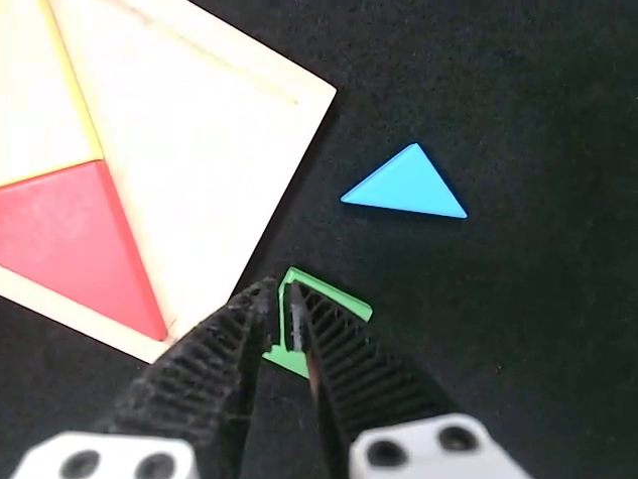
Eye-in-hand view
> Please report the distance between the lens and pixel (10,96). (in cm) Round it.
I'd estimate 16cm.
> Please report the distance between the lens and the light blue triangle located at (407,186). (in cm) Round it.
I'd estimate 16cm.
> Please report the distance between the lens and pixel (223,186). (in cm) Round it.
I'd estimate 17cm.
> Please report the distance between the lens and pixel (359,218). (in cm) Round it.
I'd estimate 17cm.
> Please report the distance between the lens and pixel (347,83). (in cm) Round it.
I'd estimate 17cm.
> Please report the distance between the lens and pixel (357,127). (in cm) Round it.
I'd estimate 17cm.
